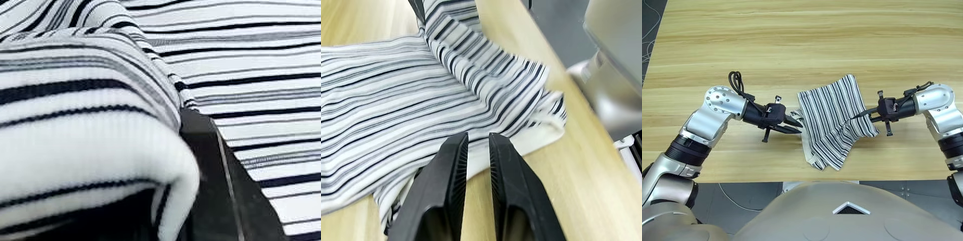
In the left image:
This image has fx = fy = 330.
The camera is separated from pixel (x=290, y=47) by sixteen centimetres.
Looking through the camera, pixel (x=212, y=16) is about seventeen centimetres away.
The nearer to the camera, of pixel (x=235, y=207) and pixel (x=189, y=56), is pixel (x=235, y=207).
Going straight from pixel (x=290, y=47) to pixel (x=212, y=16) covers four centimetres.
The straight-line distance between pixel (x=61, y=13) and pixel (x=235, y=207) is fourteen centimetres.
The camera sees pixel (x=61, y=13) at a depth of sixteen centimetres.
